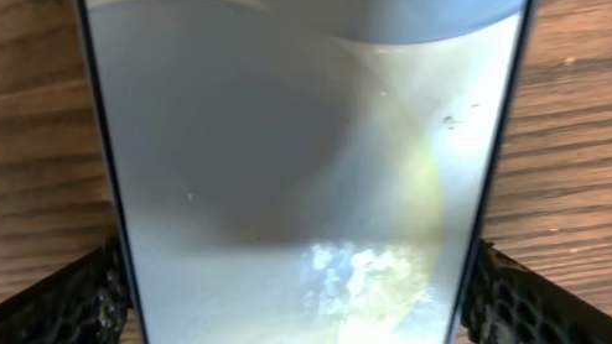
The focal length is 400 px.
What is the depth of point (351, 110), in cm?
7.5
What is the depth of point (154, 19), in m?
0.07
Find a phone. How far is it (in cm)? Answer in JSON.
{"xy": [304, 26], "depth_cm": 6.9}
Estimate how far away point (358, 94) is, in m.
0.07
